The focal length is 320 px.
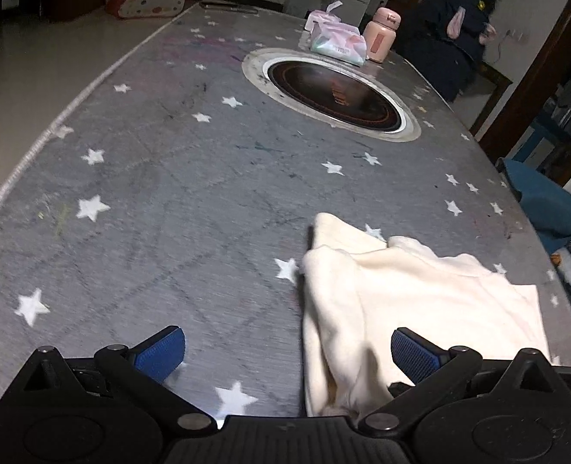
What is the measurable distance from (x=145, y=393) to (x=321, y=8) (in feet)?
15.855

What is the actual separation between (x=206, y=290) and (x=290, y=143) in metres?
0.201

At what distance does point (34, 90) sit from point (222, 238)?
6.683 feet

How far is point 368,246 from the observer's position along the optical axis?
0.244 metres

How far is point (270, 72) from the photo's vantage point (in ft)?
1.544

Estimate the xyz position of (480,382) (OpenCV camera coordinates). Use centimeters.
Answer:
(6.1, 4.5, 7.8)

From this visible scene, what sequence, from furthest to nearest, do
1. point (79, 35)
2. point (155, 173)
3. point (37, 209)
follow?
point (79, 35)
point (155, 173)
point (37, 209)

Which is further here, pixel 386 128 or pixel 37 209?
pixel 386 128

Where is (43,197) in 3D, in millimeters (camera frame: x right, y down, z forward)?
(-193, -31, 203)

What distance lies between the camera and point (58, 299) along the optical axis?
0.161m

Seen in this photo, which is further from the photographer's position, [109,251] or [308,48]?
[308,48]

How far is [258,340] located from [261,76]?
1.312 ft

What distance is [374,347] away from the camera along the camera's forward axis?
0.580ft

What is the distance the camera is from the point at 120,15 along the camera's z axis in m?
2.322

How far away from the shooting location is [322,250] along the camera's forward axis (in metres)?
0.210

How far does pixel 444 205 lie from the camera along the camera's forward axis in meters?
0.362

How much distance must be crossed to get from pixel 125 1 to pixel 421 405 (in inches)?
140.64

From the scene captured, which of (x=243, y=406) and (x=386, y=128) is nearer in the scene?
(x=243, y=406)

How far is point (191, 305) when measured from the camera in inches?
7.49

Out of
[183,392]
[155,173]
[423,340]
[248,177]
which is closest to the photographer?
[423,340]

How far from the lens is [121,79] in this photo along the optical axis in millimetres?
348

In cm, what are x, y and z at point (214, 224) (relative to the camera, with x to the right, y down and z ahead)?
(-5.3, -0.6, 23.7)

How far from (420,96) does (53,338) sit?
781mm
